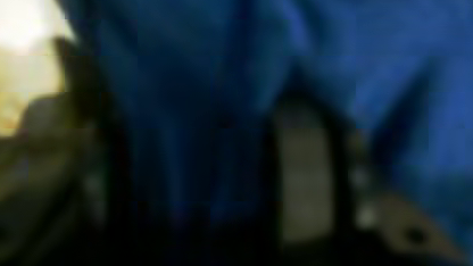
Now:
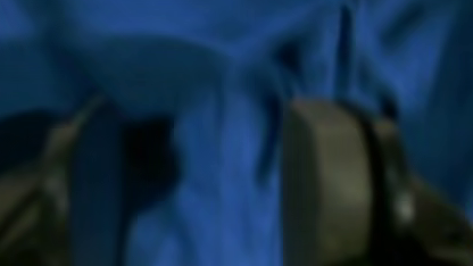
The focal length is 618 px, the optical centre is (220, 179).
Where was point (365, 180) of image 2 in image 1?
on the gripper
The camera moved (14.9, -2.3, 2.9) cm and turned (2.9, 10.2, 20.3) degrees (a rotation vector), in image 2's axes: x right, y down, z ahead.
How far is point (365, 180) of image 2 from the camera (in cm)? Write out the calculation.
In image 1: it moves with the camera, so can't triangulate
Depth ≈ 9.4 cm
